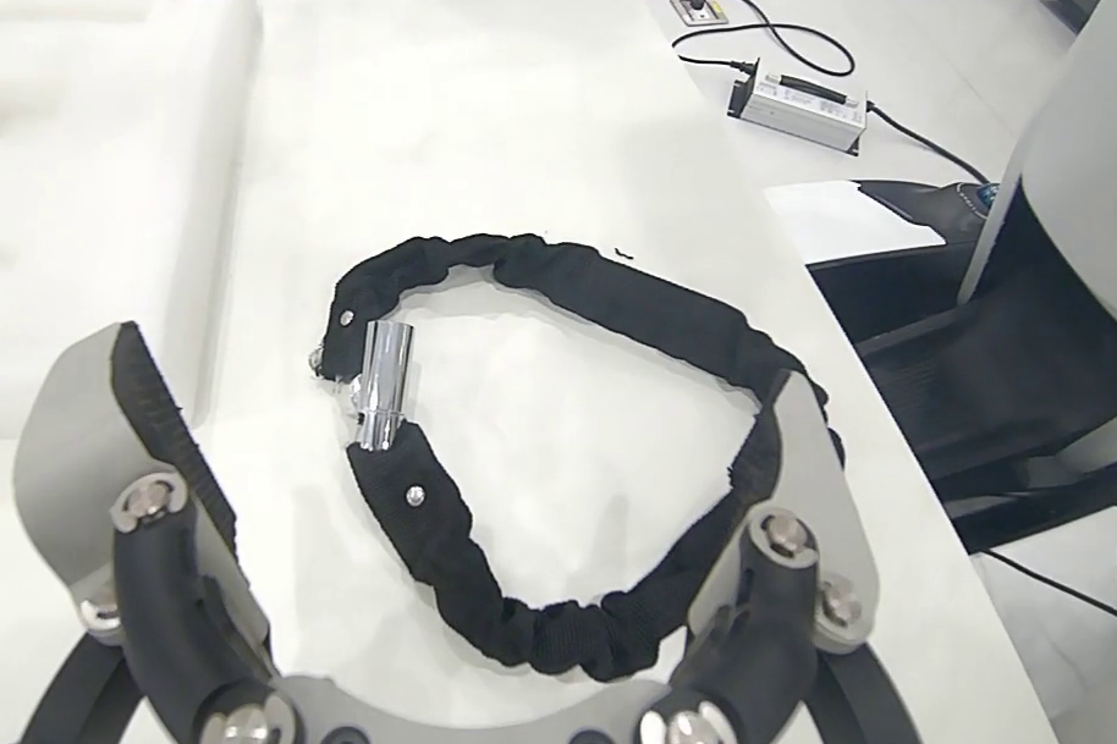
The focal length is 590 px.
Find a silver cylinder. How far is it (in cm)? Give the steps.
Position in the image: (388, 384)
Edges: (374, 449), (388, 322)
Apparent size = √((388 − 374)² + (449 − 322)²) = 128 px
Physical size ≈ 4.7 cm
Distance from the camera = focal length × physical size ÷ apparent size = 590 × 4.7 ÷ 128 = 21.7 cm
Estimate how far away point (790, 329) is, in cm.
29.1
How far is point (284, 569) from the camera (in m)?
0.21
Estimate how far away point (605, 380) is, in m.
0.27
